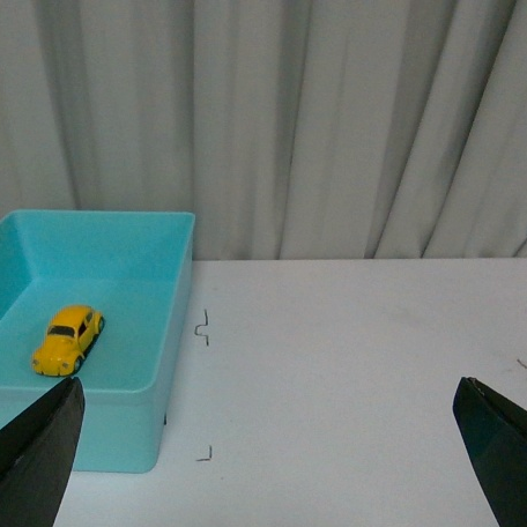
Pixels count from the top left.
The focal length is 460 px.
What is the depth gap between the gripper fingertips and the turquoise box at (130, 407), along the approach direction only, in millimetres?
158 millimetres.
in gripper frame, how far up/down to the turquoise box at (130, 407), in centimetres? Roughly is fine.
For the arm to point straight at the turquoise box at (130, 407), its up/down shift in the gripper's own frame is 17 centimetres down.
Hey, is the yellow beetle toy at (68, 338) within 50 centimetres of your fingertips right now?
Yes
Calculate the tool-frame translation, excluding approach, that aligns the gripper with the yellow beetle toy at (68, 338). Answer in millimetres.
The gripper should go 154 millimetres left and 198 millimetres down.
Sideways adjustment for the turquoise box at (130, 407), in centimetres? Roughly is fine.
7 centimetres left, more or less.
